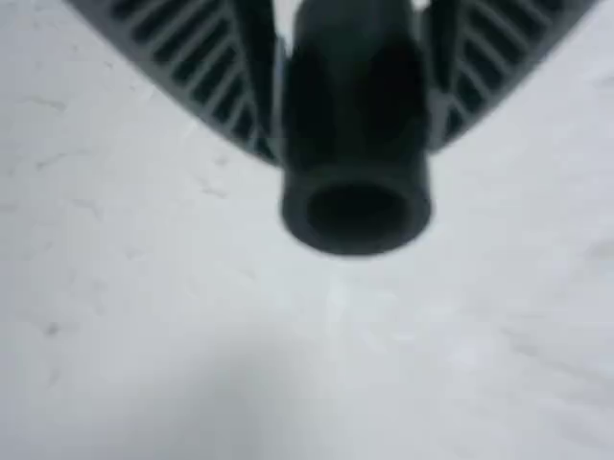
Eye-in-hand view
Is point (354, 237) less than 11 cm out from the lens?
yep
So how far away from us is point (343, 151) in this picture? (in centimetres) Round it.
8 cm
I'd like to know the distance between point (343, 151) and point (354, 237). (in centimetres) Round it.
2 cm
